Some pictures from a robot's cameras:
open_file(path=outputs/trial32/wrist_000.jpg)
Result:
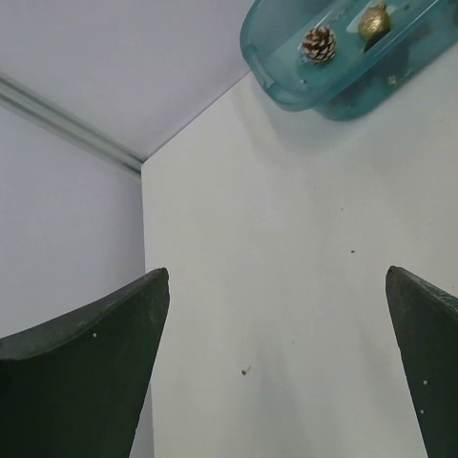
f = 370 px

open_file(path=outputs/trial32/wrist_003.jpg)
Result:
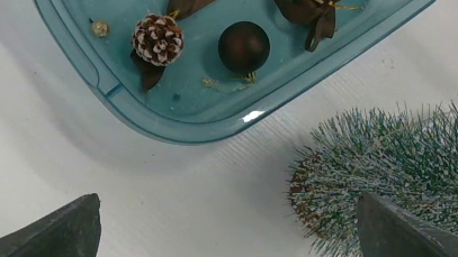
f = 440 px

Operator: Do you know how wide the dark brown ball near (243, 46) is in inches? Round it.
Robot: About 2 inches
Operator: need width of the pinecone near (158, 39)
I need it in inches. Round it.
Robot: About 2 inches
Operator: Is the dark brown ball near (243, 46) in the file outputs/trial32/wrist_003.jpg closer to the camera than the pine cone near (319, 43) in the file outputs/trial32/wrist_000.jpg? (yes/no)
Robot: Yes
